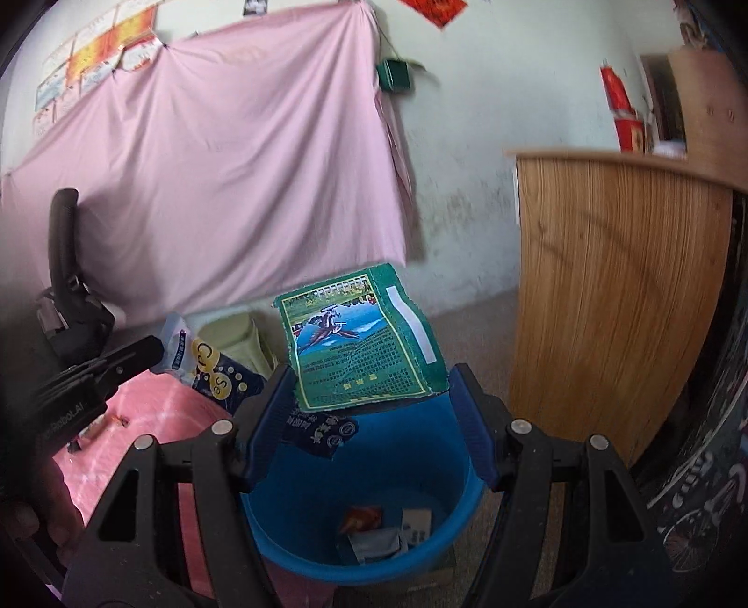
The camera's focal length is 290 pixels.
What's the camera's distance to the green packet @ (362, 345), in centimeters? Roughly 12.4 centimeters.
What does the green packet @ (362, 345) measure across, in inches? Roughly 2.5 inches.
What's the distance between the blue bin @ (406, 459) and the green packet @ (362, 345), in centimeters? Roughly 35.7 centimeters.
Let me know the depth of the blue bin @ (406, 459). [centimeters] Roughly 39.1 centimeters.
